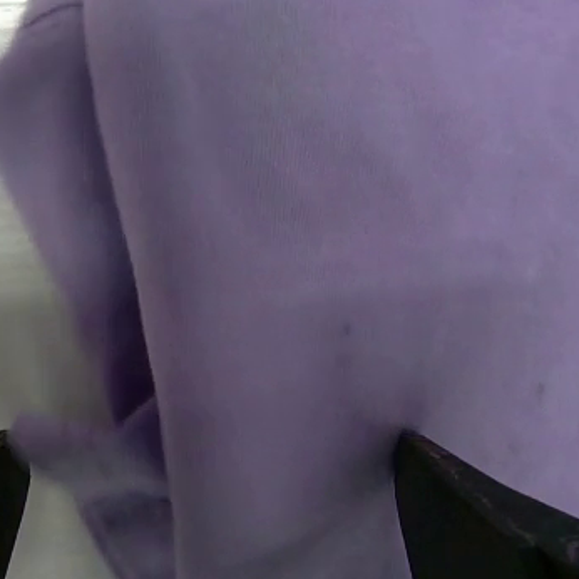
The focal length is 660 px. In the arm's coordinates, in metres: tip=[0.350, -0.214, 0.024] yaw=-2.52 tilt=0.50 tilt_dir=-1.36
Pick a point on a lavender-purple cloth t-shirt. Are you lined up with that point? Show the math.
Lavender-purple cloth t-shirt: at (342, 208)
Spot straight below the gripper: (208, 448)
Gap right in the picture ~ 0.025 m
Gap up in the picture ~ 0.054 m
Picture right, in the arm's axes = (cos(yaw), sin(yaw)) = (cos(-2.52), sin(-2.52)) = (-0.813, -0.582)
Picture up, in the arm's axes = (-sin(yaw), cos(yaw)) = (0.582, -0.813)
Move = gap right * picture right + gap up * picture up = 0.025 * (-0.813, -0.582) + 0.054 * (0.582, -0.813) = (0.011, -0.058) m
Target = tip + move = (0.350, -0.214) + (0.011, -0.058) = (0.361, -0.272) m
Distance to move = sqrt(0.011**2 + (-0.058)**2) = 0.059 m
Lined up (within 0.02 m)? 0.059 >= 0.02, so no
